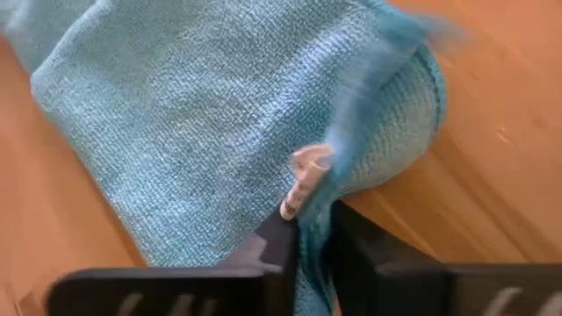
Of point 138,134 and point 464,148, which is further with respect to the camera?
point 138,134

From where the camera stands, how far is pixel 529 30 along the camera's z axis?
99 millimetres

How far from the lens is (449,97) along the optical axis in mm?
104

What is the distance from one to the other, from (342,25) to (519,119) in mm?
72

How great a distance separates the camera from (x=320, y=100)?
11.3 cm

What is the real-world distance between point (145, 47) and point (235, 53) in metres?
0.051

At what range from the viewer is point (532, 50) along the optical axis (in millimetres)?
98

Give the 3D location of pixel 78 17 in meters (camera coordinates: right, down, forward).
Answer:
(-0.116, -0.079, 0.158)

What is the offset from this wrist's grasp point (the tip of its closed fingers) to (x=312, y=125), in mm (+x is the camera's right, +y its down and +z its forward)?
(0, -32, 4)

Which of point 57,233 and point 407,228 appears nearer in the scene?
point 407,228

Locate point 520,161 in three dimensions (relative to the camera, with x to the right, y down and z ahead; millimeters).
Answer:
(80, 1, 96)

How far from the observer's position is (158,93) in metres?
0.137

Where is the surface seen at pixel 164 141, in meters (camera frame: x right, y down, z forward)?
(-0.057, -0.008, 0.135)

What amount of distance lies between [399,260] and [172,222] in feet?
0.337

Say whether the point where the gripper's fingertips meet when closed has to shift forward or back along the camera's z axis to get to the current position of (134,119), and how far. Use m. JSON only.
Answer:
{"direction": "forward", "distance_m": 0.032}

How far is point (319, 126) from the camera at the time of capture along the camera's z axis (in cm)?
11.3

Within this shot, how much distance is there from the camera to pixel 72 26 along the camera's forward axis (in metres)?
0.151

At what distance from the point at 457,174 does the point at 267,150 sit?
0.234ft

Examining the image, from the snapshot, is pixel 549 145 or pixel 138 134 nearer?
pixel 549 145

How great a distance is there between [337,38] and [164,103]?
8.4cm

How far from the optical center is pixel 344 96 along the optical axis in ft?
0.356

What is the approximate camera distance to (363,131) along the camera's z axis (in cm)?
10.2

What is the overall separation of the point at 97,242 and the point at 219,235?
7.6 centimetres

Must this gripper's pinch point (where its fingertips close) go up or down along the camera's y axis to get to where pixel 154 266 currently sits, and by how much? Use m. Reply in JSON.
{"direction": "down", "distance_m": 0.031}

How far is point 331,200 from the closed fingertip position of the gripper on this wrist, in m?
0.015
